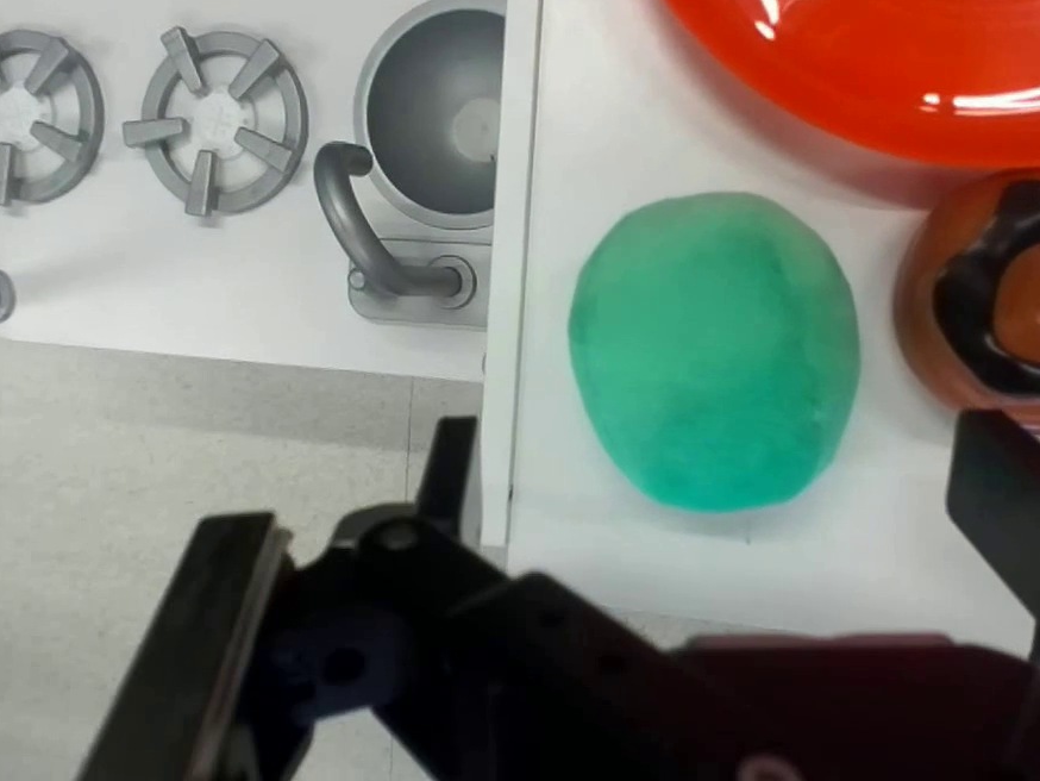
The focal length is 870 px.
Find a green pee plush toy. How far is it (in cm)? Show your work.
Location: (714, 338)
Edge pixels: (693, 197), (738, 510)
Size in the image = √((738 - 693)² + (510 - 197)²) = 316 px
Actual size ≈ 6.6 cm
Distance = focal length · actual size / size in the image = 870 · 6.6 / 316 = 18.2 cm
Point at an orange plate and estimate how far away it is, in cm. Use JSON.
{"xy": [973, 44], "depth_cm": 20.1}
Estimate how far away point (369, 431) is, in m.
1.11
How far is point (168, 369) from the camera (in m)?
1.15
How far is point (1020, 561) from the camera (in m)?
0.14
